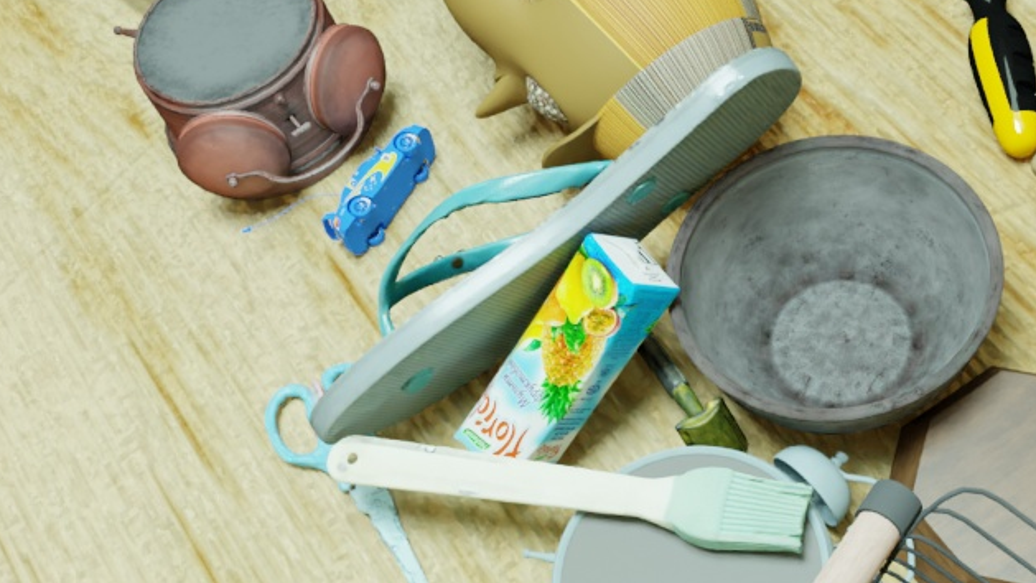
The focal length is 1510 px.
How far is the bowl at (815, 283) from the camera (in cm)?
68.0
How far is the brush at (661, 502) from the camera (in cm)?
64.2
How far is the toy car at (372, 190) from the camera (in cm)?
78.0
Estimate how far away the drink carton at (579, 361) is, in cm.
66.9
